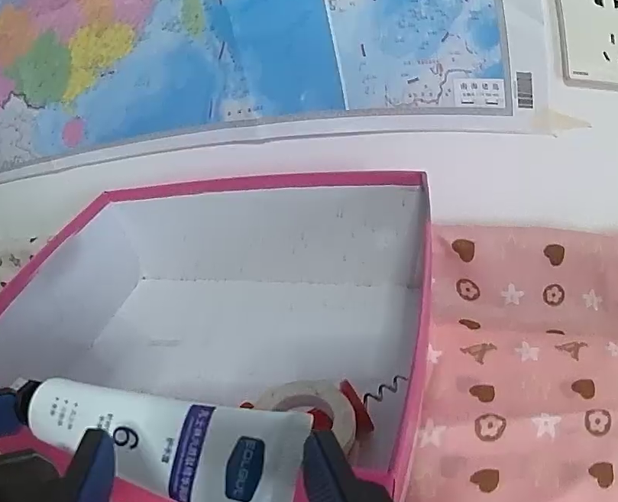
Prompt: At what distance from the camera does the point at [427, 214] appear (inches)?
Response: roughly 11.4 in

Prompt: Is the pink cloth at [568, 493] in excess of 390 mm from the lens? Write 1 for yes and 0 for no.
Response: 0

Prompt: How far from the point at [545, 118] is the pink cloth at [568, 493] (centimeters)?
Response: roughly 25.7 cm

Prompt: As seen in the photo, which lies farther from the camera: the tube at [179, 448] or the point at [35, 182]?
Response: the point at [35, 182]

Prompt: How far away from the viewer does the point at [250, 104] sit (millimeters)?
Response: roughly 375 mm

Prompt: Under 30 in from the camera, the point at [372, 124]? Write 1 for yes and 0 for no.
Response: 1

